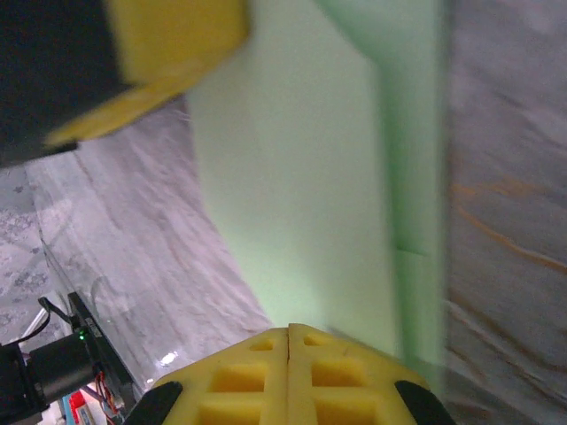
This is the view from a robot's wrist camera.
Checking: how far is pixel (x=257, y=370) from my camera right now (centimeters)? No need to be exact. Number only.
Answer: 7
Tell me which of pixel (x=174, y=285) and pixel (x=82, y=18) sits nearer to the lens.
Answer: pixel (x=82, y=18)
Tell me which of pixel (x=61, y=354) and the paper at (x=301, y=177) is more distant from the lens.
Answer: pixel (x=61, y=354)
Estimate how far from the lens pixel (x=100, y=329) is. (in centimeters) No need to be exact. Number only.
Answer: 40
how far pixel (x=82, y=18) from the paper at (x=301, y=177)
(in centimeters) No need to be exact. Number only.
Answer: 6
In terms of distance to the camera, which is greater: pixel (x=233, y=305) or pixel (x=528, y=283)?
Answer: pixel (x=233, y=305)
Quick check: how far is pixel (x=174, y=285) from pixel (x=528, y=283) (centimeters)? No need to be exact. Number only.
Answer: 17
